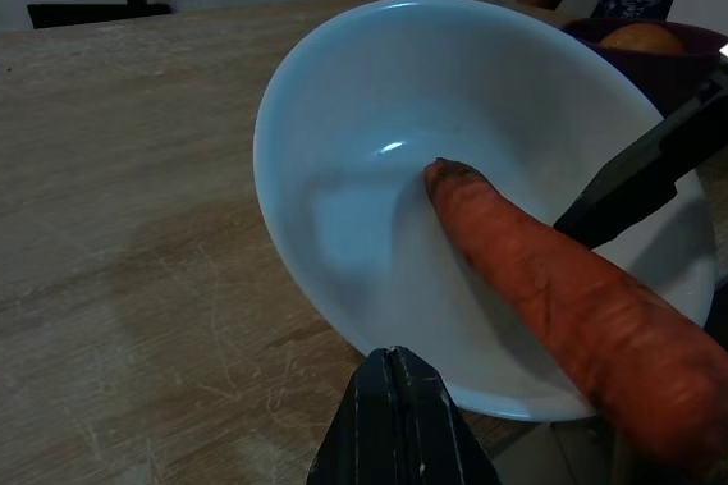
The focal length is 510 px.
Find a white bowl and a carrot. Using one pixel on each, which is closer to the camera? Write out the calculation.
White bowl: pixel (397, 86), depth ≈ 19.7 cm
Carrot: pixel (685, 401), depth ≈ 11.2 cm
Compare the depths: 11.2 < 19.7
Answer: carrot
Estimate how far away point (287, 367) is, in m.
0.187
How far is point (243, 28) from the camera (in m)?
0.566
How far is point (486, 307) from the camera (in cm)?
17.6
